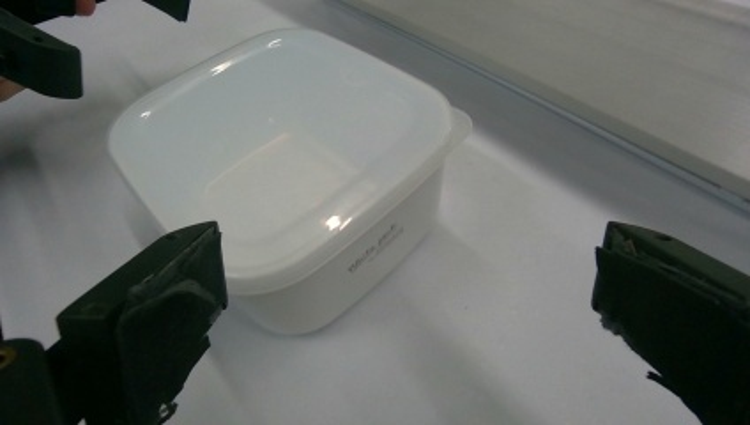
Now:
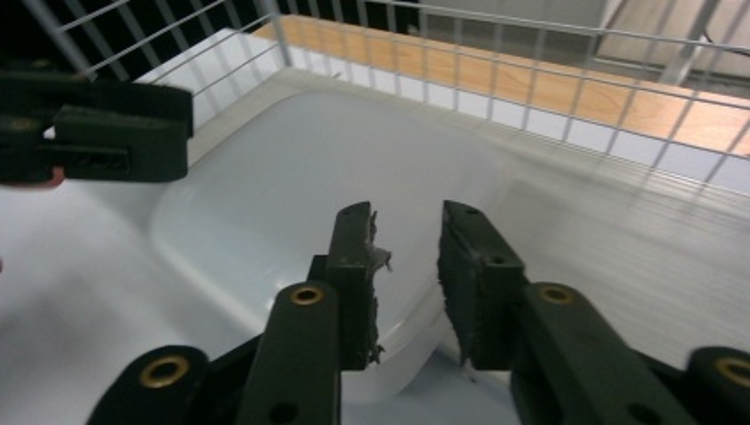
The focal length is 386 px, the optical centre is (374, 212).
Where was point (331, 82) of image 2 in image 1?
out of view
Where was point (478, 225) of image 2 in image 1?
on the gripper
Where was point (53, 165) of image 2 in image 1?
moved
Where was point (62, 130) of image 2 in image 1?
moved
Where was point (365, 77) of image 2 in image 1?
out of view
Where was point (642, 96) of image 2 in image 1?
out of view
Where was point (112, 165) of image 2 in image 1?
moved
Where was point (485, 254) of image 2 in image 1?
on the gripper
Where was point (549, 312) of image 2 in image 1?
on the gripper
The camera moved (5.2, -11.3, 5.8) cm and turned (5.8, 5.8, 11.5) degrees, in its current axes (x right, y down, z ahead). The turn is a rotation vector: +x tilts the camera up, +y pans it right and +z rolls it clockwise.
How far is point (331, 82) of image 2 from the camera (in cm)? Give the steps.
Same point in image 1: out of view, so can't triangulate
Depth by eye: about 33.4 cm
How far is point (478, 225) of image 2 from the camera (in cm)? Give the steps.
Same point in image 1: it moves with the camera, so can't triangulate
Depth by eye: about 9.4 cm
